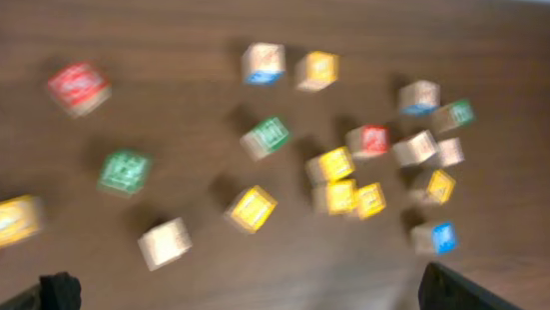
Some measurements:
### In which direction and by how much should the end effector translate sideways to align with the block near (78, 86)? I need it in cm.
Left: 14.3 cm.

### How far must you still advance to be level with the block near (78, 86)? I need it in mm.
~218 mm.

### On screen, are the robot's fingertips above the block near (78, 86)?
No.

